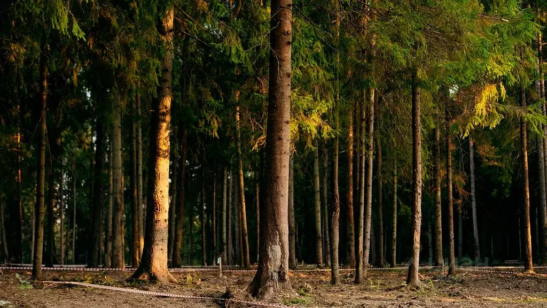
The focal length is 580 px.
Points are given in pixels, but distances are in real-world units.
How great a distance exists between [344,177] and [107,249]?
53.9 ft

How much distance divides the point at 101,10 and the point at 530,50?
10903mm

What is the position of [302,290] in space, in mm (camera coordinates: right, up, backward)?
(534, -2550, -10867)

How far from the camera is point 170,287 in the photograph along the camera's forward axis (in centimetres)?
1201

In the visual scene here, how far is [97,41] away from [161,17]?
2.16 meters

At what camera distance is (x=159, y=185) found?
42.9 ft

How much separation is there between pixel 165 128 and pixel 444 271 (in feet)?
38.2

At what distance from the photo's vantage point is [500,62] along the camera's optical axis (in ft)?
43.3

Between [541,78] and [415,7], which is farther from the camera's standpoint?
[541,78]

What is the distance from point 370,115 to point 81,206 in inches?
1406

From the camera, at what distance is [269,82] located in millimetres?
10508

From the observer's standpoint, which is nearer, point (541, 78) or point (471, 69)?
point (471, 69)

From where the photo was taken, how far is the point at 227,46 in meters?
12.0

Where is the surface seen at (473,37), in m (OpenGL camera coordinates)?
(4.01, 2.33, -11.68)

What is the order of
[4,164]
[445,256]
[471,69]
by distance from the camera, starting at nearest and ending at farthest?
1. [471,69]
2. [4,164]
3. [445,256]

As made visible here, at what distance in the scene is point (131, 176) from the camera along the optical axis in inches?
752

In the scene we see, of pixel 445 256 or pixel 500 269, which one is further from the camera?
pixel 445 256

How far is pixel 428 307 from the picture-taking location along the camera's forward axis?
32.7 feet

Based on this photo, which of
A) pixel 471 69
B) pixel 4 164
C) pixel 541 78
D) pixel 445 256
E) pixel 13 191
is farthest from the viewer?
pixel 445 256

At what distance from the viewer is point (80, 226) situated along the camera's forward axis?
4344cm

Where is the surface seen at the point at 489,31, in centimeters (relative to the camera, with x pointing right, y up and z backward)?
(463, 262, -1251)

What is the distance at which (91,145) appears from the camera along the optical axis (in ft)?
103

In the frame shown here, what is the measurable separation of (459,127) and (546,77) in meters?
7.27
